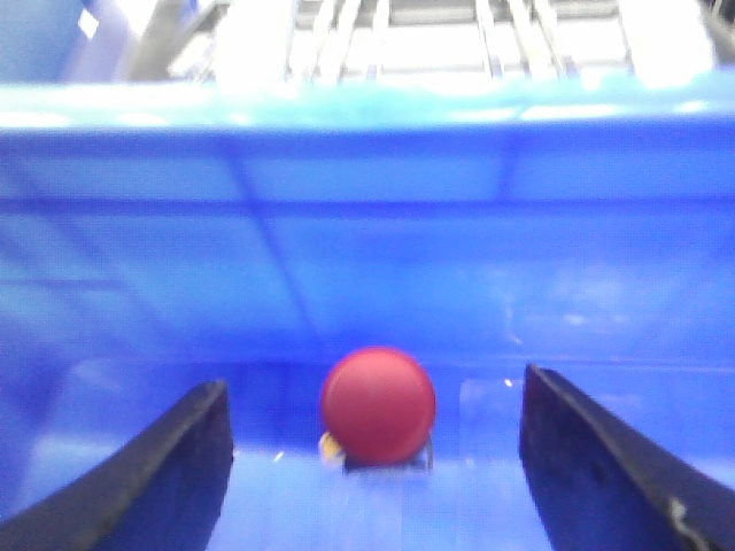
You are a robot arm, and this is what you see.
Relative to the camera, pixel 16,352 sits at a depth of 24.0 centimeters.
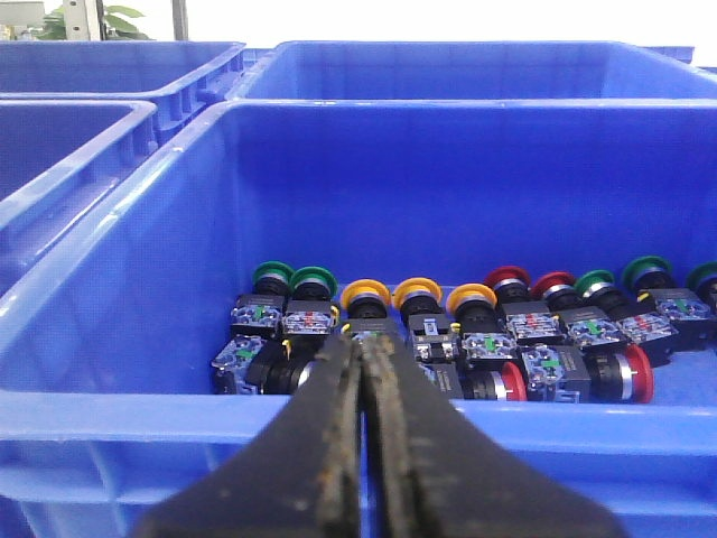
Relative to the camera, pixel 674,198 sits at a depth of 42.2 centimeters.
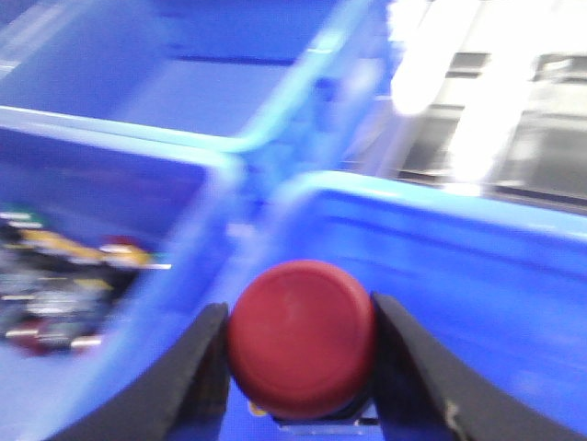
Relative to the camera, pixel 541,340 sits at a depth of 28.9 centimeters.
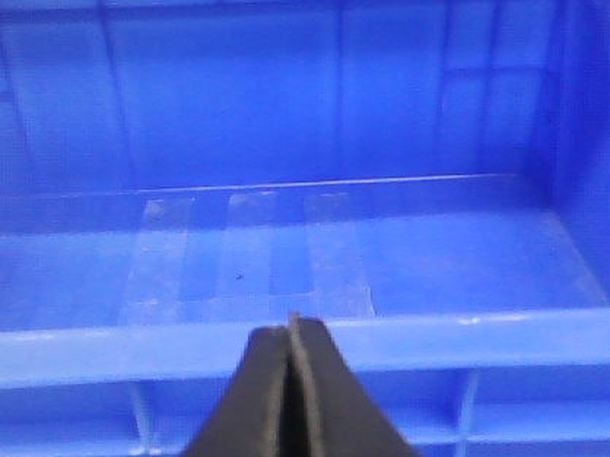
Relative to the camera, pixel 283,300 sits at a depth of 38.3 centimeters.
